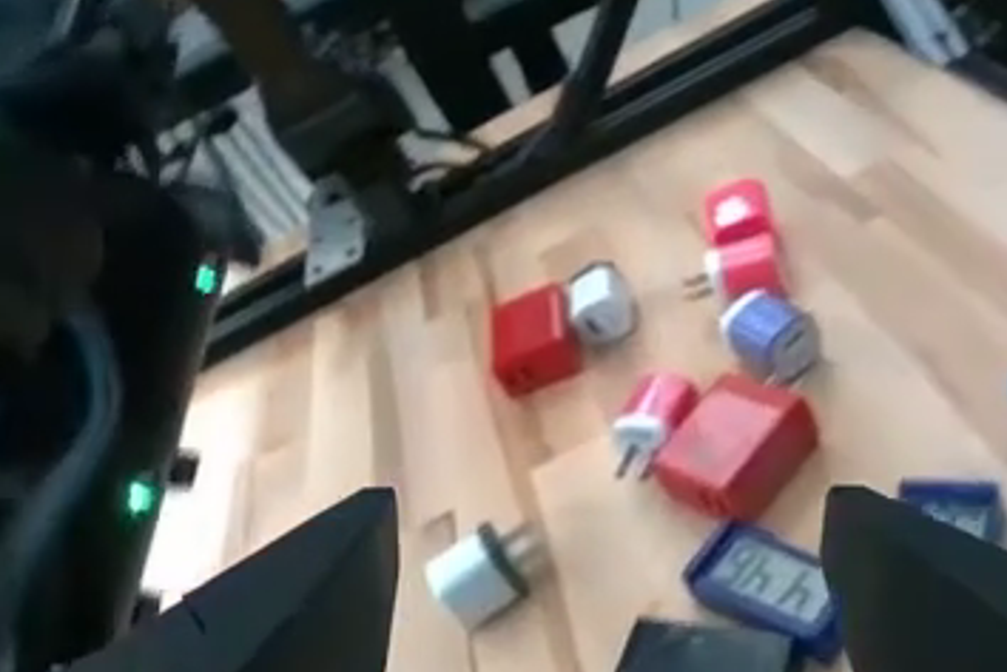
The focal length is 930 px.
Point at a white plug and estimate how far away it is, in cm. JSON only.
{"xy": [601, 306], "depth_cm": 49.9}
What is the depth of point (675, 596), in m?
0.37
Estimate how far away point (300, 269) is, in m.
0.74
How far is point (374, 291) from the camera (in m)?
0.69
